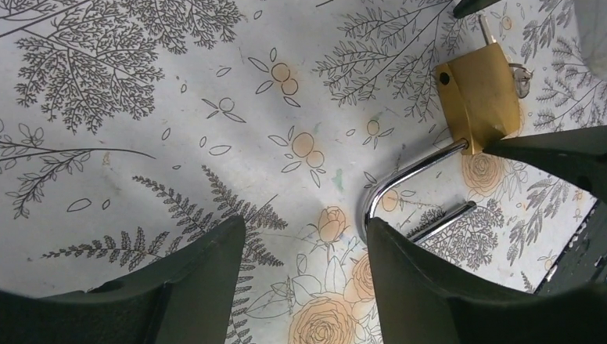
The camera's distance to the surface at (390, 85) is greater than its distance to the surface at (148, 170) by 5 cm.
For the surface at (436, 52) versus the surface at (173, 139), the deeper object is the surface at (436, 52).
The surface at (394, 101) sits 19 cm from the camera.
